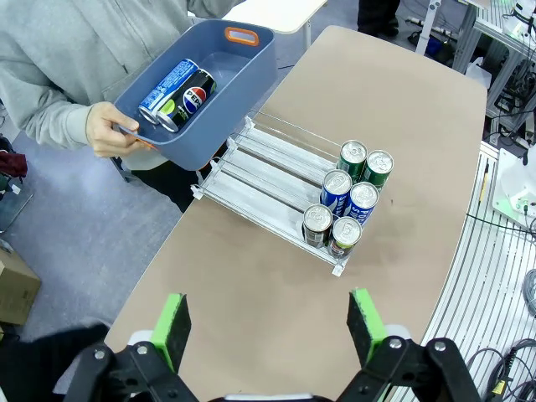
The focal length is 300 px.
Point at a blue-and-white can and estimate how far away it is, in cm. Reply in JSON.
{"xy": [337, 180], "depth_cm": 52.6}
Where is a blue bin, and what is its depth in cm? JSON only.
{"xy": [235, 52], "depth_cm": 59.3}
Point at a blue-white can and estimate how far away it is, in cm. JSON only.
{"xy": [187, 67], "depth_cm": 51.9}
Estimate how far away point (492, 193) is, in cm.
75.5
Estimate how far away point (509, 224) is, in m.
0.712
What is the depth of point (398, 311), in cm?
55.4
